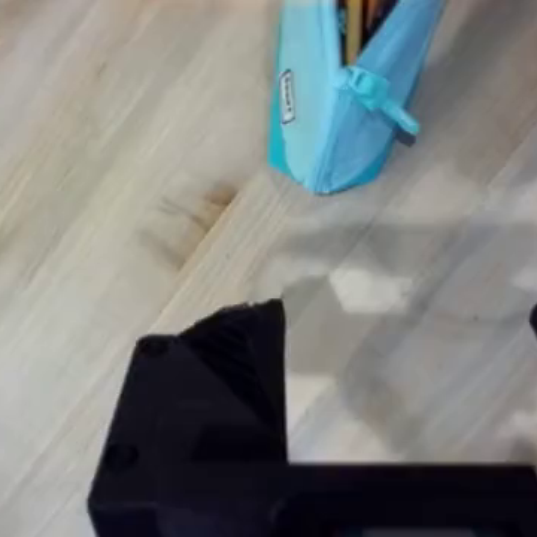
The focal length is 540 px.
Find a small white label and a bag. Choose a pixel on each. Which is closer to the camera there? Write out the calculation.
Small white label: pixel (285, 81), depth ≈ 35.0 cm
Bag: pixel (339, 106), depth ≈ 30.0 cm
Comparison: 30.0 < 35.0
Answer: bag
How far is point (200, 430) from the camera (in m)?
0.121
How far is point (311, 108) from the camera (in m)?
0.319
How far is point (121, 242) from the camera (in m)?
0.414
